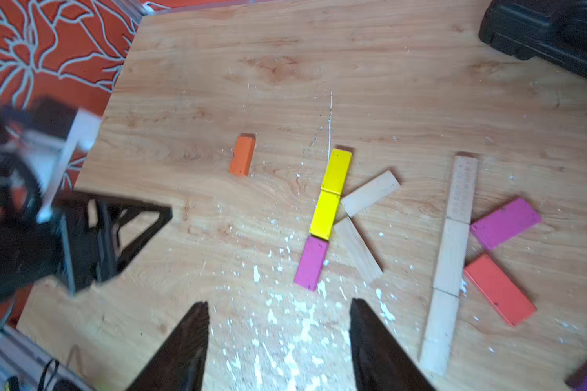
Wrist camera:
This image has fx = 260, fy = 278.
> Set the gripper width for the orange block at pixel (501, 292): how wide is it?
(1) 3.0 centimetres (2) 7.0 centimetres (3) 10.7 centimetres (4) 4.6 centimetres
1
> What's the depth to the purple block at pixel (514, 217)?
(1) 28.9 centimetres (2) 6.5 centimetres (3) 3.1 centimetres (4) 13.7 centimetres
1
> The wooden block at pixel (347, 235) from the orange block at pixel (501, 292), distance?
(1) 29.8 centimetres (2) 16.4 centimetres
2
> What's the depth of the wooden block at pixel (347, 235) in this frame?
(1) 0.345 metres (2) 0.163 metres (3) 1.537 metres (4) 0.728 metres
1
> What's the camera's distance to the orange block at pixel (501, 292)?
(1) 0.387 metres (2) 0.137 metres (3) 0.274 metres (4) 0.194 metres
3
